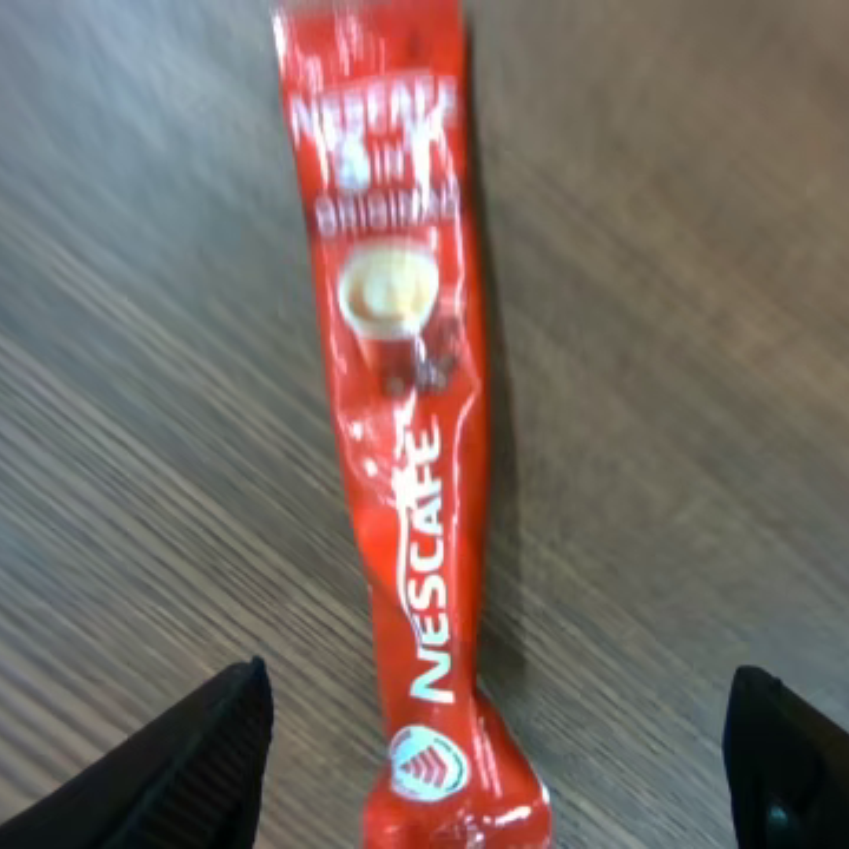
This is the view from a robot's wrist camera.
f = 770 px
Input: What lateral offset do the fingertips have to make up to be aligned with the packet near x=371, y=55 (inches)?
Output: Probably 1 in left.
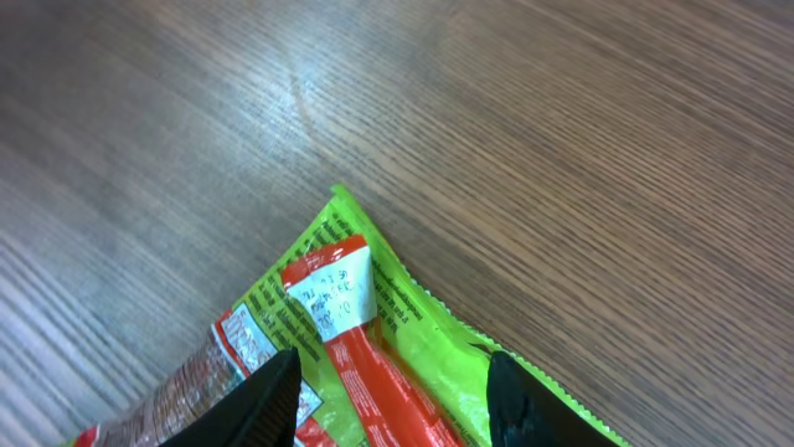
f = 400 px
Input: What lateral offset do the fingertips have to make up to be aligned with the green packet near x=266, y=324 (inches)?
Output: Probably 2 in left.
